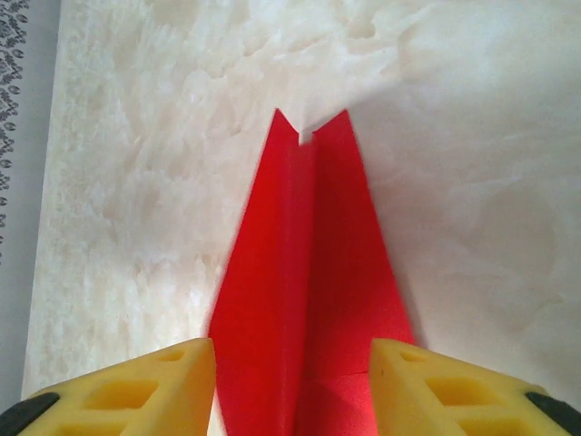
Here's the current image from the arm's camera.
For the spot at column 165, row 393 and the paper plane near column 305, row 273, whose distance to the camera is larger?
the paper plane near column 305, row 273
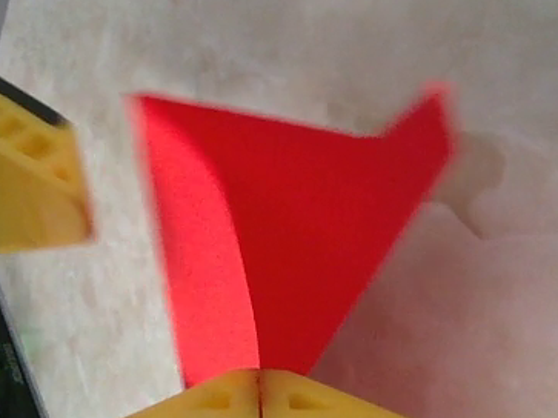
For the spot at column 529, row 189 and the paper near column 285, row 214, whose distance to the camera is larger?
the spot at column 529, row 189
